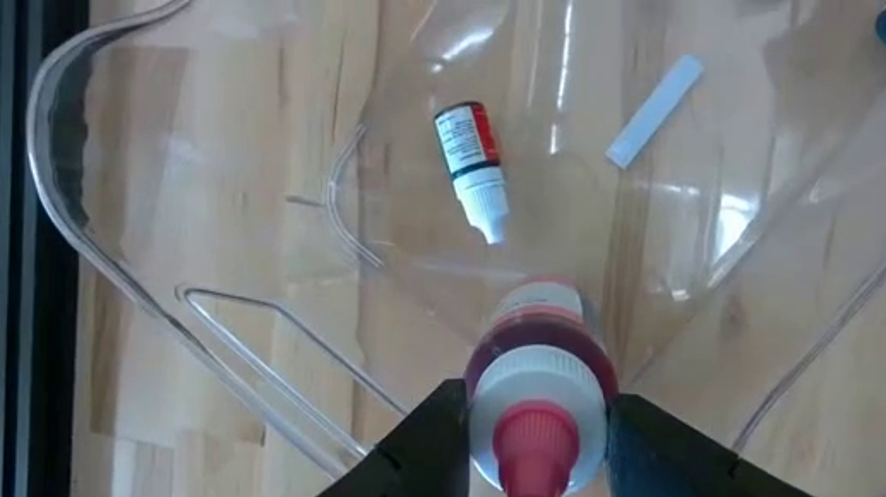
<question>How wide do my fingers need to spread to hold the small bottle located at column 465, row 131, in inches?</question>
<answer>0.7 inches.</answer>
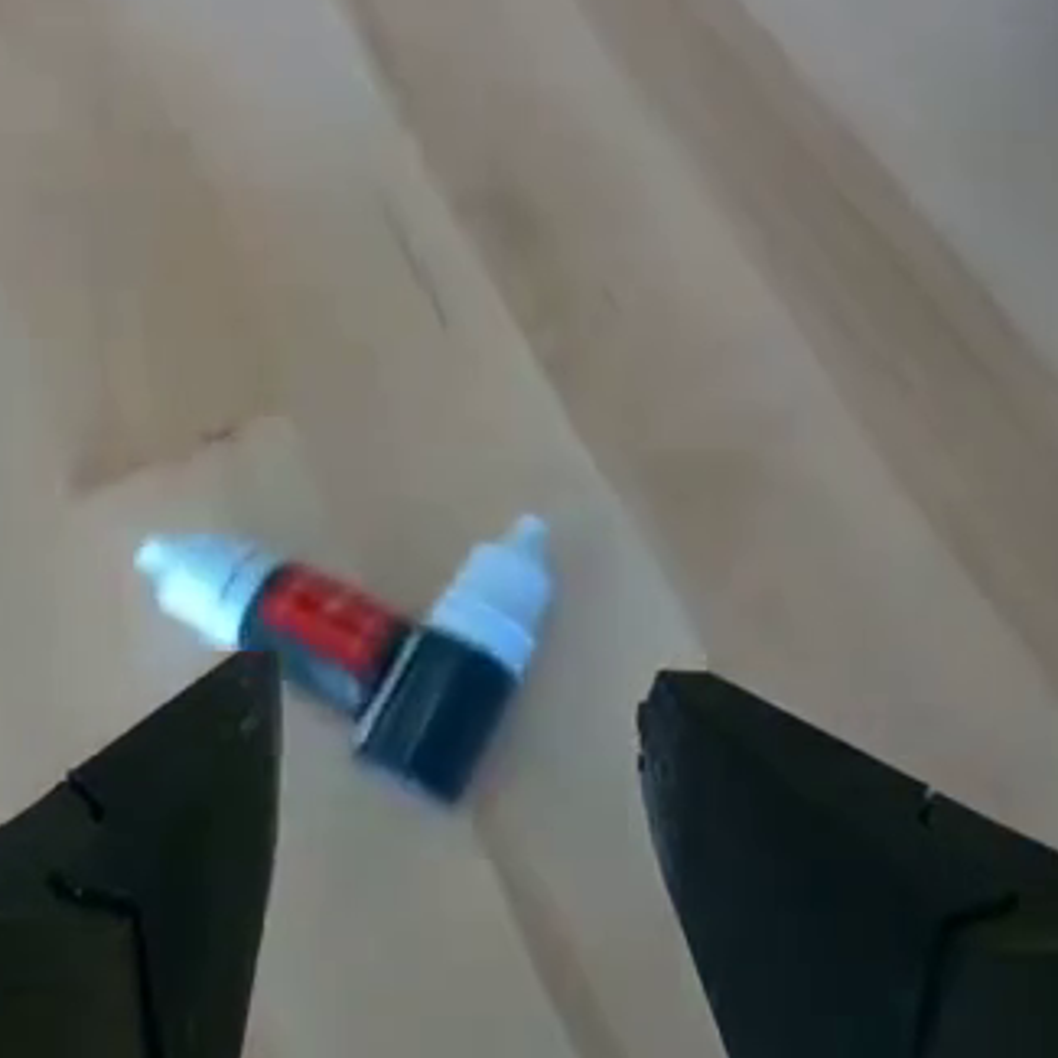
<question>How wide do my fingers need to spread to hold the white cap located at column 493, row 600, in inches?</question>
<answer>0.6 inches.</answer>
